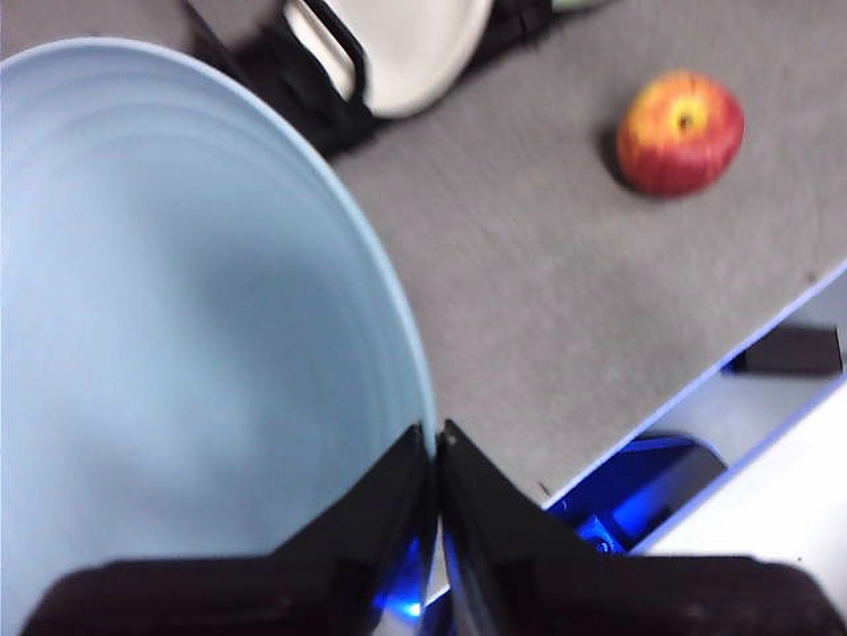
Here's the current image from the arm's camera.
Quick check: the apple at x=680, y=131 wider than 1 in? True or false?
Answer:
True.
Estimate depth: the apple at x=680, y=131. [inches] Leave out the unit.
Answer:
14.0
